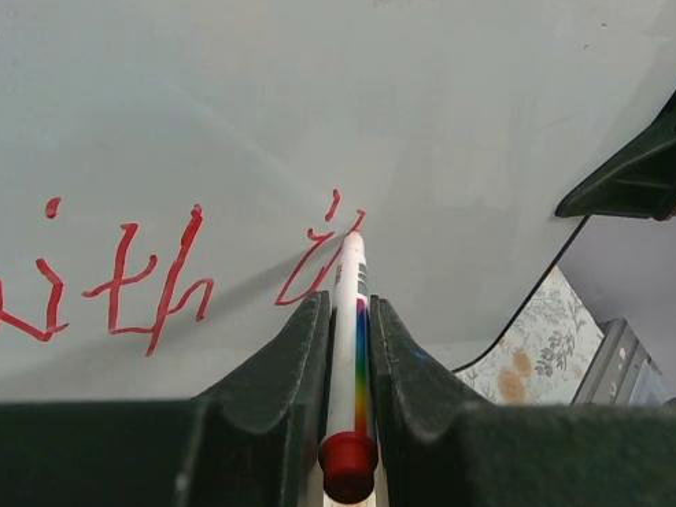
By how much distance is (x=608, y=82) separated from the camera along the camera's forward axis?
0.809 feet

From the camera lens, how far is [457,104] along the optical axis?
7.74 inches

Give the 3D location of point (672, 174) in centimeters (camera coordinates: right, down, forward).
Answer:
(20.4, -4.8, 31.7)

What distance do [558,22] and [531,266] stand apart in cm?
18.6

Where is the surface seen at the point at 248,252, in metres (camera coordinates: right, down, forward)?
(-0.031, 0.000, 0.187)

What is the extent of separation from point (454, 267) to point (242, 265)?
13.7 cm

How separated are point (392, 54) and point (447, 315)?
198mm

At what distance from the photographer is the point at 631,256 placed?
0.680 m

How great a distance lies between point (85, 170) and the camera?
0.440ft

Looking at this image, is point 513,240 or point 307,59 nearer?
point 307,59

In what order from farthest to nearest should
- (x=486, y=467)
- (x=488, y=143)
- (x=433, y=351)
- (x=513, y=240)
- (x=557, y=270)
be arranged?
(x=557, y=270)
(x=433, y=351)
(x=513, y=240)
(x=488, y=143)
(x=486, y=467)

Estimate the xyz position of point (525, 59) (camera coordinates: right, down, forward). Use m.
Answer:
(0.072, -0.074, 0.201)

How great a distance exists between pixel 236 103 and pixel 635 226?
2.142 feet

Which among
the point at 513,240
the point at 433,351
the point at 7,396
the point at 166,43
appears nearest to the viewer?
the point at 166,43

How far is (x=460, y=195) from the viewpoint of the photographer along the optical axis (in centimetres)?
24.1

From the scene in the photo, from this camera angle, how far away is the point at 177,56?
5.02 inches

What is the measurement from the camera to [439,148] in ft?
0.683

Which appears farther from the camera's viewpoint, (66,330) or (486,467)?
(66,330)

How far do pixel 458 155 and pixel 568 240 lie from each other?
0.177 m

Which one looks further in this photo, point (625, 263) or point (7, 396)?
point (625, 263)

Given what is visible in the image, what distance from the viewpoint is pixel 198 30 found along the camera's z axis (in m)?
0.126

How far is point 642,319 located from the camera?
0.710 metres
